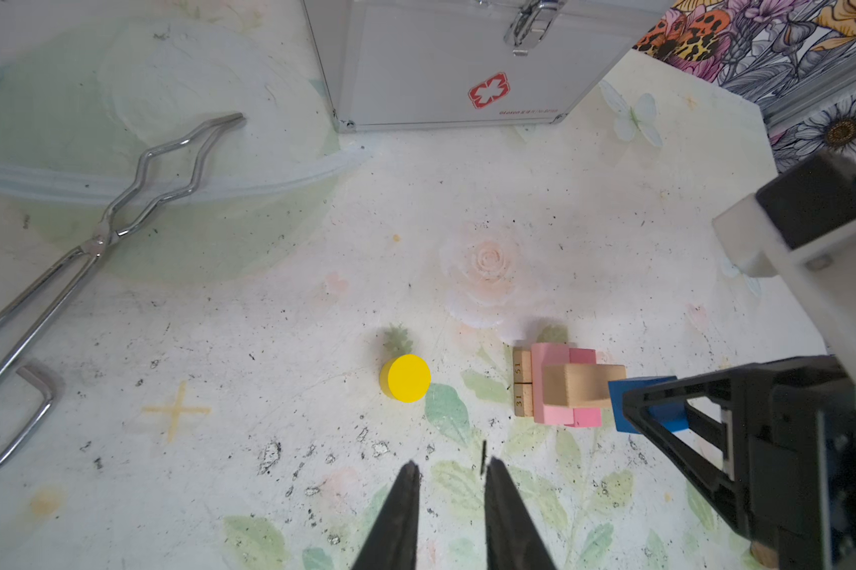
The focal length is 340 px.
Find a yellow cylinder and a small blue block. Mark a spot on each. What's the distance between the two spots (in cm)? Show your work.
Yellow cylinder: at (406, 378), depth ≈ 22.9 cm
Small blue block: at (616, 391), depth ≈ 21.9 cm
Offset in the image plane ≈ 13.8 cm
Depth offset = 22.9 - 21.9 = 1.0 cm
Straight-line distance = √(offset in the image plane² + depth offset²) = √(13.8² + 1.0²) = 13.8 cm
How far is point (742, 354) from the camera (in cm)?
42.5
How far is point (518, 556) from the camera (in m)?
0.063
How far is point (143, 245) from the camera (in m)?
0.214
